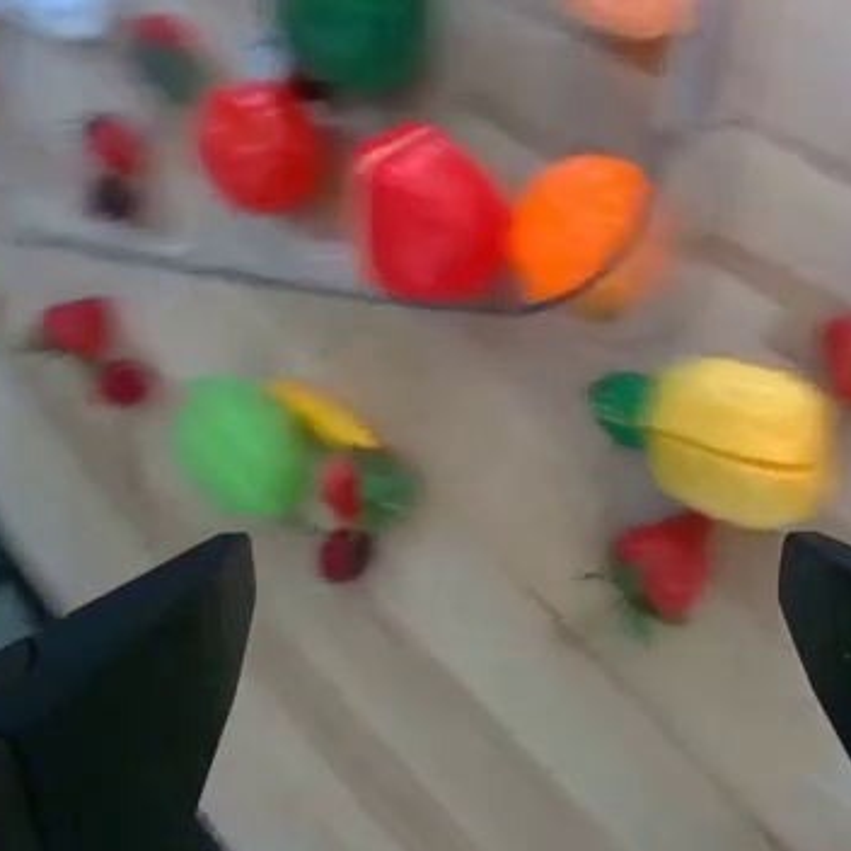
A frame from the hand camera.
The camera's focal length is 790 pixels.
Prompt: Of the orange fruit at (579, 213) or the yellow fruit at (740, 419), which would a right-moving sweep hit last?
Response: the yellow fruit

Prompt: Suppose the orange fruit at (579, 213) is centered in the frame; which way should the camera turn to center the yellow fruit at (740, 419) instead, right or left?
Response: right

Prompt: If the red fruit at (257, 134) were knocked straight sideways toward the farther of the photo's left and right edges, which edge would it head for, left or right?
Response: right

